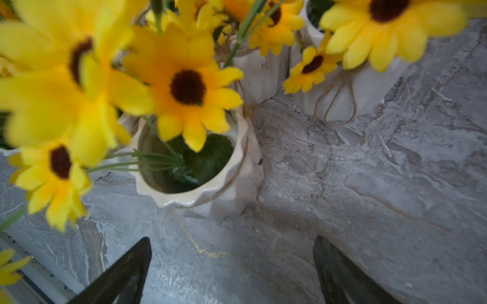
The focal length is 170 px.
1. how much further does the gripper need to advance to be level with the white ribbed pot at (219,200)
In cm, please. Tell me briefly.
Something like 1.8 centimetres.
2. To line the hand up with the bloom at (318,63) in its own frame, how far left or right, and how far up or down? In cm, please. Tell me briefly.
Move 5.3 centimetres right and 8.5 centimetres up.
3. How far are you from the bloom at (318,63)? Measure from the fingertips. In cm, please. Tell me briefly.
Approximately 11.6 centimetres.
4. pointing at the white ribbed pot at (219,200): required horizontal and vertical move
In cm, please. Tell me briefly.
I'd say 1.0 centimetres left and 1.5 centimetres up.
